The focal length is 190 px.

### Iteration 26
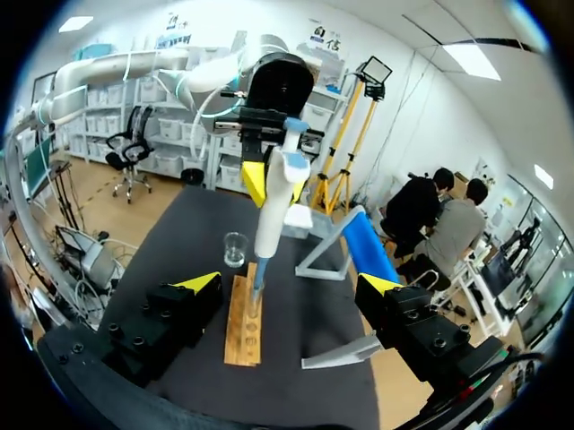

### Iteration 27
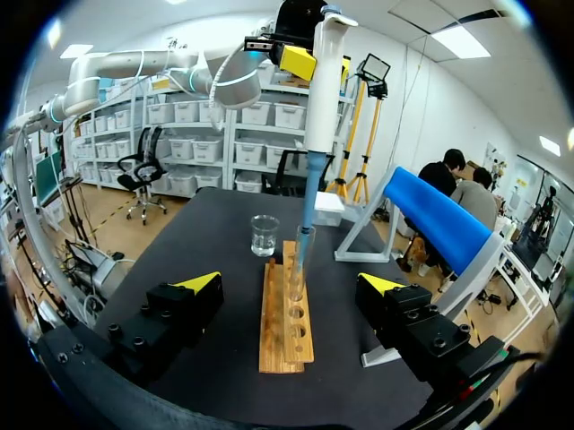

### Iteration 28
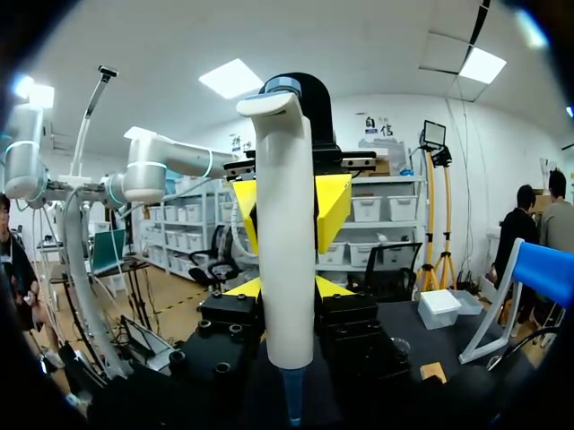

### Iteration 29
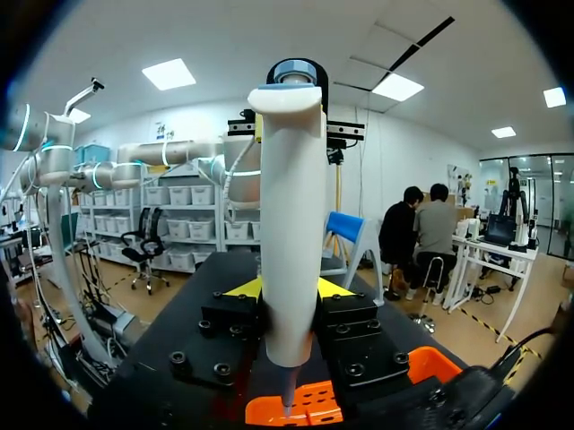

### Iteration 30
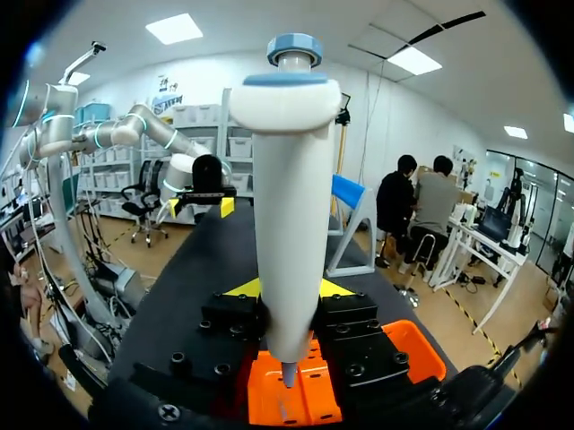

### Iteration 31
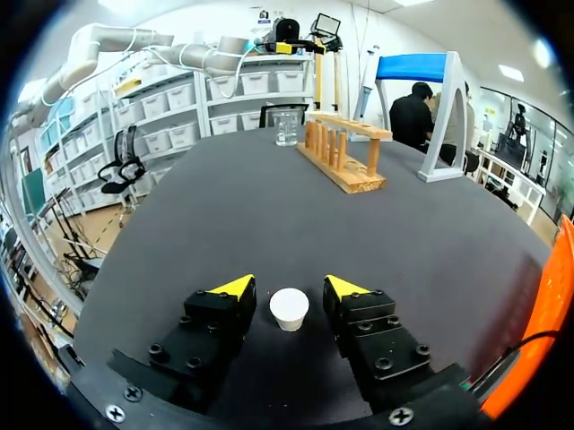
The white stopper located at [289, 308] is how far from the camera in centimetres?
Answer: about 9.1 cm
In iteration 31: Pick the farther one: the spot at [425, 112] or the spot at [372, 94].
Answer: the spot at [372, 94]
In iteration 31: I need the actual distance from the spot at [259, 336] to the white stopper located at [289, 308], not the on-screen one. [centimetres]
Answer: about 3.4 cm
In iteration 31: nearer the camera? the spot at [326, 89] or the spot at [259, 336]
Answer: the spot at [259, 336]
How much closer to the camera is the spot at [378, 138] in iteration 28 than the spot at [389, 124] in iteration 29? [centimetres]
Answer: 81.5 cm
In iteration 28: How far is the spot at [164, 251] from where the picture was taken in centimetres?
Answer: about 271.9 cm
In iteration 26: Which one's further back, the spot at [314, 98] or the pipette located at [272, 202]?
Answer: the spot at [314, 98]
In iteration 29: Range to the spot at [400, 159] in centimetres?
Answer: about 293.9 cm
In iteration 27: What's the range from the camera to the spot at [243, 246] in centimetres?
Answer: about 46.7 cm
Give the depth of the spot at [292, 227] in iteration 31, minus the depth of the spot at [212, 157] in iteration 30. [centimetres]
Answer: -18.0 cm
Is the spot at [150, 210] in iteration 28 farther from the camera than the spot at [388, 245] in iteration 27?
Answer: yep
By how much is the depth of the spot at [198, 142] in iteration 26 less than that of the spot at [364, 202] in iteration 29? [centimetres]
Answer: 119.4 cm
